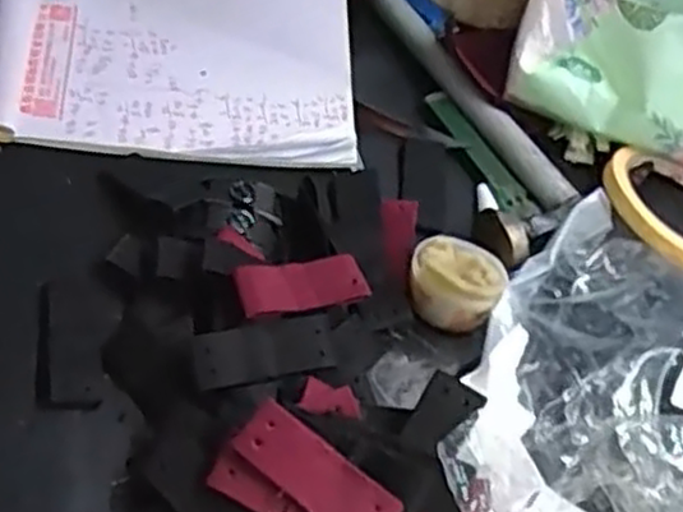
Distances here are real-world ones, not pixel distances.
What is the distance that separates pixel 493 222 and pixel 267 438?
19.5 cm

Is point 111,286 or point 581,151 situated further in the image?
point 581,151

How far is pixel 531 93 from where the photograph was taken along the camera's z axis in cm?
54.8

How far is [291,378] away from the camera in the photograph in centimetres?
41.1

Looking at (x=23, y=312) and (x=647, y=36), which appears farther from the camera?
(x=647, y=36)

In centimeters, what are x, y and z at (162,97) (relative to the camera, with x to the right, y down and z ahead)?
(-10.7, -9.5, 51.7)

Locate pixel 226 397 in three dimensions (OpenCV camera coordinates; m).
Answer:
(-0.052, 0.062, 0.396)

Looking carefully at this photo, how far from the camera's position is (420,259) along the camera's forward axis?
0.463 meters

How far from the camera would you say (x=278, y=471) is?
0.366 m

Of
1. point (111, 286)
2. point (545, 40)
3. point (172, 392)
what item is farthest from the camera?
point (545, 40)

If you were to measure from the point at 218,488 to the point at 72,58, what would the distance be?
286mm

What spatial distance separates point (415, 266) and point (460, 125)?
0.129 metres

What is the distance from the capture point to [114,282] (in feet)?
1.445

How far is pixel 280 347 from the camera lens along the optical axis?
41.4 centimetres

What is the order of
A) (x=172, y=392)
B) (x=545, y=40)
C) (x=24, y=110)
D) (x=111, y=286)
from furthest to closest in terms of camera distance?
(x=545, y=40)
(x=24, y=110)
(x=111, y=286)
(x=172, y=392)

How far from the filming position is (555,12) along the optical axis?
1.752 feet

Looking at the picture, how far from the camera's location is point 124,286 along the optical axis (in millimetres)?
439

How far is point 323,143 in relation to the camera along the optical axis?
51.5 centimetres

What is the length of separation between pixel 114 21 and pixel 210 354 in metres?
0.256

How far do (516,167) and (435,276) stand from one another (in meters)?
0.120

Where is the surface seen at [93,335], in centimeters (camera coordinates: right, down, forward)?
(-12.0, 3.9, 42.1)

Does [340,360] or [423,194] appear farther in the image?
[423,194]

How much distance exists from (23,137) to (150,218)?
99 mm
